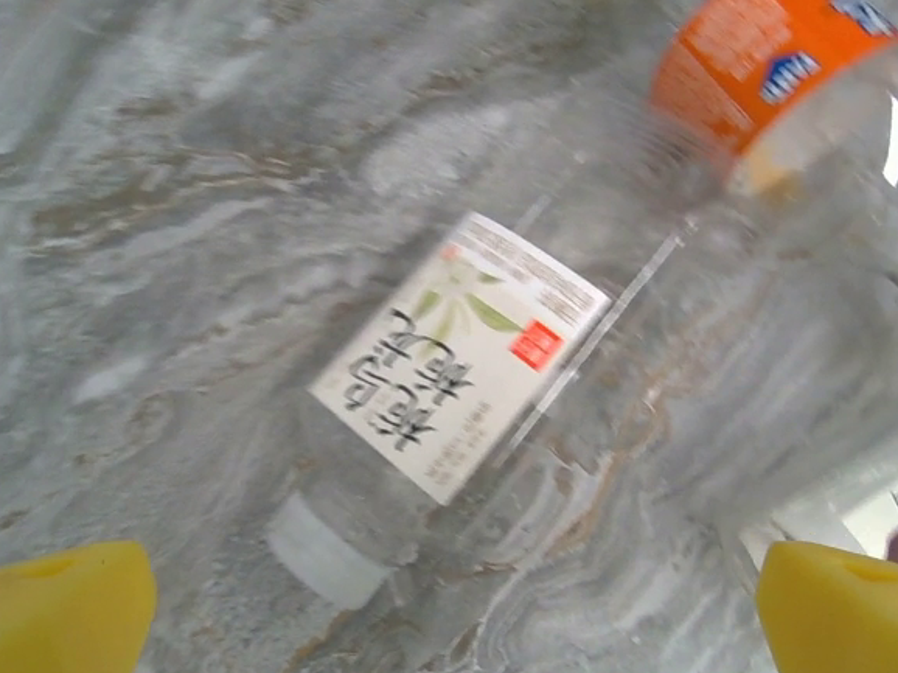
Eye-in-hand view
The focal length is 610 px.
What horizontal direction, left or right, takes the white label at 462,348 to the orange label at 772,36 in this picture?
right
Which way in the image, up or down, should the robot move the white label at 462,348 to put it at the orange label at 772,36?
up
